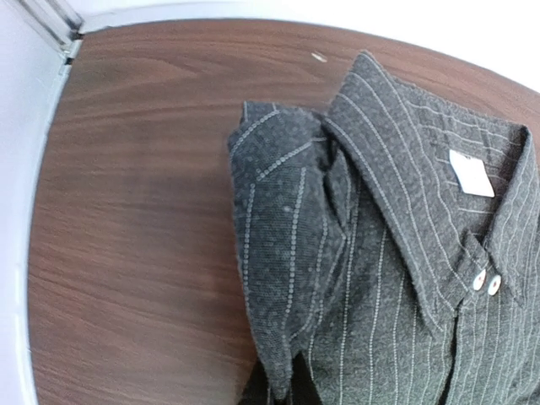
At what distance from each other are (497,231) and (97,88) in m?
0.277

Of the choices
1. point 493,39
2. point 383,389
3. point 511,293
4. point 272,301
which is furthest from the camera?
point 493,39

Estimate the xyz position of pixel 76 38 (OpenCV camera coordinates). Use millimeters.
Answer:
(-186, -160, 184)

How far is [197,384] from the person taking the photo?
145 millimetres

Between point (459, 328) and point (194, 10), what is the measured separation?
282mm

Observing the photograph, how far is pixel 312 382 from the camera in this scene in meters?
0.068

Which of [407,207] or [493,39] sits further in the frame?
[493,39]

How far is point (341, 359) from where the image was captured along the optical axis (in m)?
0.106

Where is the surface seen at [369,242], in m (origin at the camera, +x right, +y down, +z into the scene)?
(0.037, 0.013, 0.111)

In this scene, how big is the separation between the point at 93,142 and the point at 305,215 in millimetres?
163

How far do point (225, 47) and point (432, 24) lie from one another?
173 millimetres

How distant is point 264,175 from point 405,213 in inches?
2.53

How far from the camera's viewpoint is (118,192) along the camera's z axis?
6.23 inches

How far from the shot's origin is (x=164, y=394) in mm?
144

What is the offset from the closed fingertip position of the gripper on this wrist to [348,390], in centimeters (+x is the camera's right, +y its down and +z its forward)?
(3.1, 2.6, 1.3)

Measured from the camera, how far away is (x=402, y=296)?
11.1 cm

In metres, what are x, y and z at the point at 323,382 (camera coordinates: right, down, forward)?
(0.020, 0.073, 0.105)

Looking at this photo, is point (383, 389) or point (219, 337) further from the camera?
point (219, 337)

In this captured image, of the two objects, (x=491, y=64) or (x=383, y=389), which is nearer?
(x=383, y=389)

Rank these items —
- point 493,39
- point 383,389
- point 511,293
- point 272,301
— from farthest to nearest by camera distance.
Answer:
point 493,39, point 511,293, point 383,389, point 272,301

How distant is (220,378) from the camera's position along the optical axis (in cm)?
14.6

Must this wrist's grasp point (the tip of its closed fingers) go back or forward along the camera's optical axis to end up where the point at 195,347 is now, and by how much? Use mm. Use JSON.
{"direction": "forward", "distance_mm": 55}

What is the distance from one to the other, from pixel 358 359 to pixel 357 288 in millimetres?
32

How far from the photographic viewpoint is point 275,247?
3.15 inches

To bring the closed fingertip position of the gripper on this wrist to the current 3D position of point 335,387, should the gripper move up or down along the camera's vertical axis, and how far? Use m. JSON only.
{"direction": "down", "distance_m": 0.024}

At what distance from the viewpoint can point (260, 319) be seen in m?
0.077

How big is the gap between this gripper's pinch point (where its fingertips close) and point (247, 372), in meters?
0.070
